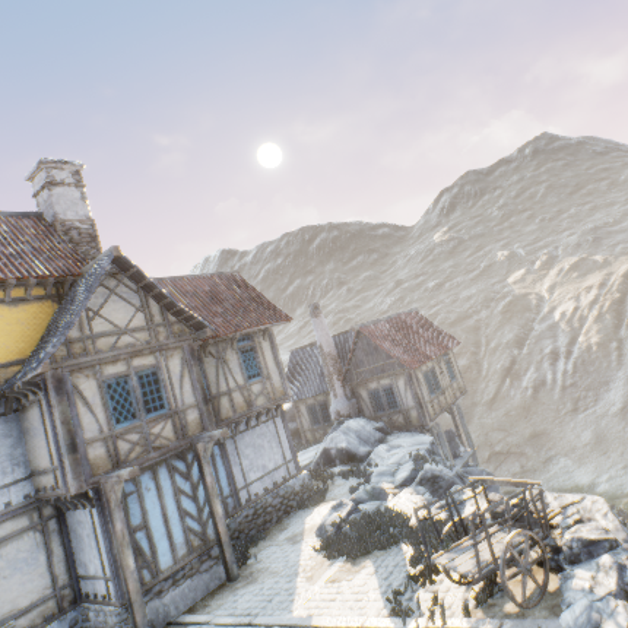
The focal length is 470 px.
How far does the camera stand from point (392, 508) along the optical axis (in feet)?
45.9

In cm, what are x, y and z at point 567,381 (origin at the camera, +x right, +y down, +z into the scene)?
(2445, 647, 4311)

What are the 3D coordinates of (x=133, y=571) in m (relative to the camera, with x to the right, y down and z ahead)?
(-4.24, 6.15, 12.82)

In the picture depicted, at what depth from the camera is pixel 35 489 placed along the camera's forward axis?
14.1 metres

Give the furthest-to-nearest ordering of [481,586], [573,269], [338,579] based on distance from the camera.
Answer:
[573,269], [338,579], [481,586]

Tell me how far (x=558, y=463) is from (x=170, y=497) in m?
32.3

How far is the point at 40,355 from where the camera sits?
12.9 meters

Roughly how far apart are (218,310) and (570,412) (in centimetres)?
3490

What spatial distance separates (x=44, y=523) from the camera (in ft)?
46.6

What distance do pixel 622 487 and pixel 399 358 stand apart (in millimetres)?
19029

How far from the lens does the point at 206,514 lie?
15030mm

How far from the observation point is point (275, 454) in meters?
19.2

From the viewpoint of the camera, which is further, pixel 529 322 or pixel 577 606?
pixel 529 322

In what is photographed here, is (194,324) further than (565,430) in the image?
No

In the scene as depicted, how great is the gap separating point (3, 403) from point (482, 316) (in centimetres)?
5965

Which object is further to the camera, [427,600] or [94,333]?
[94,333]

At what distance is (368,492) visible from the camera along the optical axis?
16.2 meters

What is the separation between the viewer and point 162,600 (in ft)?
44.6

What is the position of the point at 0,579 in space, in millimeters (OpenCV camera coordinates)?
(-7463, 6321, 13299)

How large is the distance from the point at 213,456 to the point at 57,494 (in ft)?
17.1

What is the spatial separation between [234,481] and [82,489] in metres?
5.85

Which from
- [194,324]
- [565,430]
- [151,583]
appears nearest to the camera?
[151,583]

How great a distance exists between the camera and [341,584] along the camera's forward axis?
467 inches
